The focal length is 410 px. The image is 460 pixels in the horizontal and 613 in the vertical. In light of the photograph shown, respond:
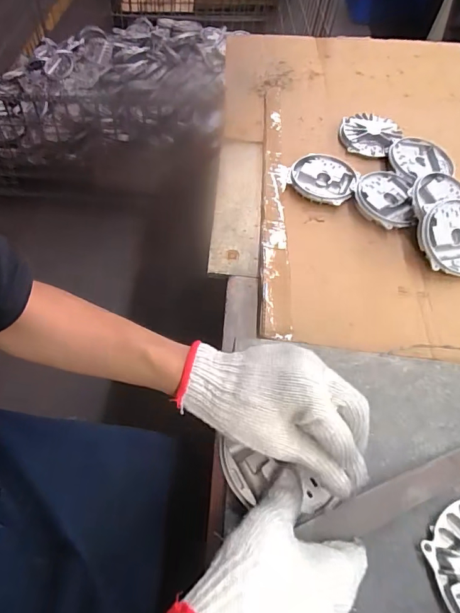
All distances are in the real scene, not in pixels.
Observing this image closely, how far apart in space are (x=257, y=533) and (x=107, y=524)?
256 millimetres

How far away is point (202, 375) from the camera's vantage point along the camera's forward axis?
0.351 meters

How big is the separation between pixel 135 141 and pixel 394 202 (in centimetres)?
99.6

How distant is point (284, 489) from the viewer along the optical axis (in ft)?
1.202

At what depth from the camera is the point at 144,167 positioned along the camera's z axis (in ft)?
4.752

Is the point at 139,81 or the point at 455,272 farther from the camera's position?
the point at 139,81

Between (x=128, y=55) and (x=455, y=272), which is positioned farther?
(x=128, y=55)

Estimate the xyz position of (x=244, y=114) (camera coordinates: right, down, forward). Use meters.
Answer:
(0.028, -0.399, 0.817)

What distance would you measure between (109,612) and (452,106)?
100.8 centimetres

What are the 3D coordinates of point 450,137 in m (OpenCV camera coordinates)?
(0.415, -0.330, 0.814)

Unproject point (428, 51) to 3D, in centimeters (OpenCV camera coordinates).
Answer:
(48.0, -62.8, 100.3)

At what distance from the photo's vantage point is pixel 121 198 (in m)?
1.550

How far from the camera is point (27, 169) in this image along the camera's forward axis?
1457 millimetres

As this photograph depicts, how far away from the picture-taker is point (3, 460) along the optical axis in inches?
17.52

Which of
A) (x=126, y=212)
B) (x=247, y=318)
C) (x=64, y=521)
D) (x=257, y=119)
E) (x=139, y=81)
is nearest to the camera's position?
(x=64, y=521)

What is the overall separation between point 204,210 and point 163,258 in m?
0.301

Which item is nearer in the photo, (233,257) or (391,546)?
(391,546)

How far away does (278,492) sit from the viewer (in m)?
0.361

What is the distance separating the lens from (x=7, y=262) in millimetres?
331

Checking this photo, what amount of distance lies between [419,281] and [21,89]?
157.1cm

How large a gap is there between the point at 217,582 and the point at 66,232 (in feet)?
5.225

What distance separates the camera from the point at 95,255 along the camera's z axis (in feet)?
5.583

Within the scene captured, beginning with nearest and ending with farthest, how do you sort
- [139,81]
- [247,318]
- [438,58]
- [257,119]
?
[247,318], [257,119], [438,58], [139,81]
